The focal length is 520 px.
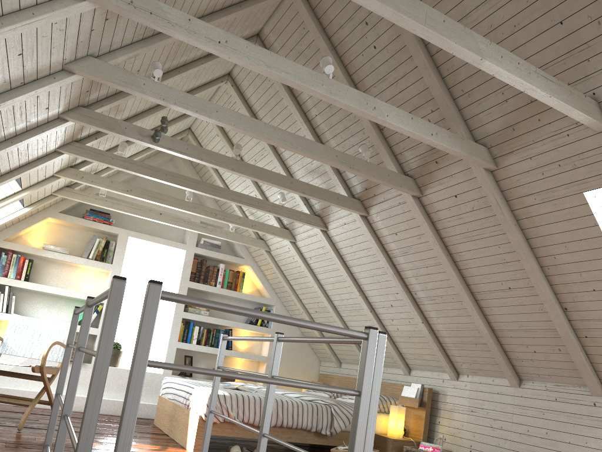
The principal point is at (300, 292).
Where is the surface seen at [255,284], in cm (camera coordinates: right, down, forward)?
(-54, -10, 608)

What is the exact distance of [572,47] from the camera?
2130 millimetres

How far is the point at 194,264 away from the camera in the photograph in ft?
18.4

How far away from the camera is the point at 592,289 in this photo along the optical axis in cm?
274

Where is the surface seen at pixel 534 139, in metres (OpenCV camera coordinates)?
(1.13, -0.74, 2.49)

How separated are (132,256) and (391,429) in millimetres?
3274

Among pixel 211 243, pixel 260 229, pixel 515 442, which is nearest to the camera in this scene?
pixel 515 442

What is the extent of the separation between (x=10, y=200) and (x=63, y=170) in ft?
1.46

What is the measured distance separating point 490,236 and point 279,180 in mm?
1403

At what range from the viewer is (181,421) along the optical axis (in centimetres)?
400

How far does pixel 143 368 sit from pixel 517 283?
2.53 metres

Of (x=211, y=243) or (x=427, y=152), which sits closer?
(x=427, y=152)

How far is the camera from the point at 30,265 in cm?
489

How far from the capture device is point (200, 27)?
2.04m

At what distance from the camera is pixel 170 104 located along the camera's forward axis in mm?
2585

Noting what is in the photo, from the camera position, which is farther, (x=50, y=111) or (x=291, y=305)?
(x=291, y=305)

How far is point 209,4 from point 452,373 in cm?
308

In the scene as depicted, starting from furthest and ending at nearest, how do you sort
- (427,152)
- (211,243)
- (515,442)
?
1. (211,243)
2. (515,442)
3. (427,152)

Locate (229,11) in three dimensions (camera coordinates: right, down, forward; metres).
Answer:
(-0.39, -1.53, 2.81)

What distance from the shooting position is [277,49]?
3494 mm

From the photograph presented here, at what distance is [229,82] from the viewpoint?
13.4ft

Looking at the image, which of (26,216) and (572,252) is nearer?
(572,252)

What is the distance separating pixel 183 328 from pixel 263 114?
8.13 feet
